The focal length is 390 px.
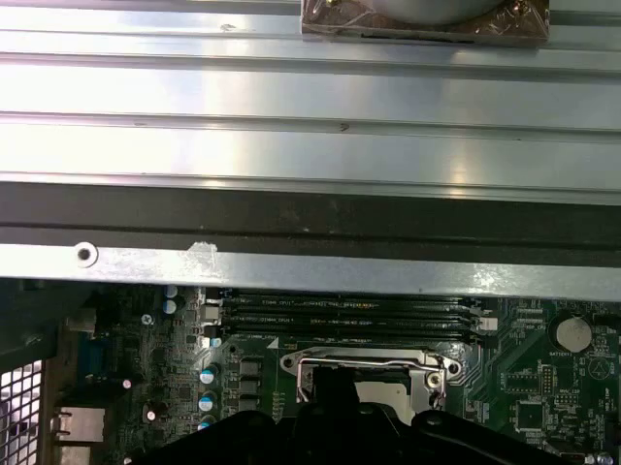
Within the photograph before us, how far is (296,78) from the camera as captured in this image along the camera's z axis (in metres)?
0.252

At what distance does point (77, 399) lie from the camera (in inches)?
7.69

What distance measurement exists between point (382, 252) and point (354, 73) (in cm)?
21.2

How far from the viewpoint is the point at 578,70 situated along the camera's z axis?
0.825 feet

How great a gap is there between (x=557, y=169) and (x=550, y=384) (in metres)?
0.135

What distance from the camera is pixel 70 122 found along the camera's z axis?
25.0 cm

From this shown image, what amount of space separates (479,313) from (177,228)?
185mm

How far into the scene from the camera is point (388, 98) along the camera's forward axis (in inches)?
9.92

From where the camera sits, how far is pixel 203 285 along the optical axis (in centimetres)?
7.4

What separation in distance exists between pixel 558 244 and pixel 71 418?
22.1 cm

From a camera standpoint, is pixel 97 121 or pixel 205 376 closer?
pixel 205 376

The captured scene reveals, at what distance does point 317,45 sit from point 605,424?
0.943ft

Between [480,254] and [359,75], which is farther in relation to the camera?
[359,75]

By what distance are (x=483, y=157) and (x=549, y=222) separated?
0.643ft

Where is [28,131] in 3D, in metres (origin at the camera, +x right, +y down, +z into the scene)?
(-0.183, -0.069, 0.249)

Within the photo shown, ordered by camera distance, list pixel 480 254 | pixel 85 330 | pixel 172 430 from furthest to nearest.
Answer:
pixel 172 430 → pixel 85 330 → pixel 480 254

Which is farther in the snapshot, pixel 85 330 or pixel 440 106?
pixel 440 106

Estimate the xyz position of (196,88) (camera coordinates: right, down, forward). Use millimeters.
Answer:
(-73, -97, 251)

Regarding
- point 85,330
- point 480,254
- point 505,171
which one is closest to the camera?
point 480,254

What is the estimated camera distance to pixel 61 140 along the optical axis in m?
0.250

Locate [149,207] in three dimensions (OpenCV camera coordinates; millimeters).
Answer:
(-30, -6, 73)

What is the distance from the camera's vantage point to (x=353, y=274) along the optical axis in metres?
0.073

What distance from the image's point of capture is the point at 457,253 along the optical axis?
73 millimetres
